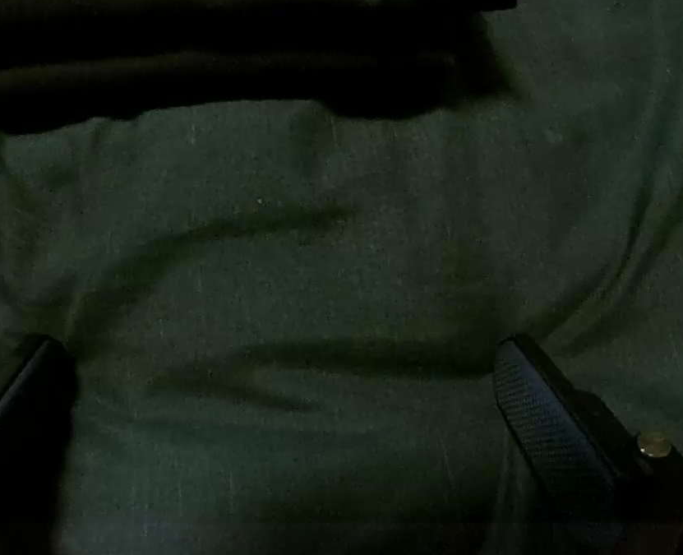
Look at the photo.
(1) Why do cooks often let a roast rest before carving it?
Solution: Resting helps the meat keep more of its juices when it is cut.
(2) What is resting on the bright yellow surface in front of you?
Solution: The surface is dark green, not yellow.
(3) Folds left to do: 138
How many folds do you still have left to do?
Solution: I have 138 folds left to do.
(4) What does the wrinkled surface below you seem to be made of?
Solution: It seems to be made of woven fabric.
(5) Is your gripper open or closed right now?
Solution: It is open.
(6) So is pixel (175, 500) further from the camera than 0.2m, would you say?
Solution: nope
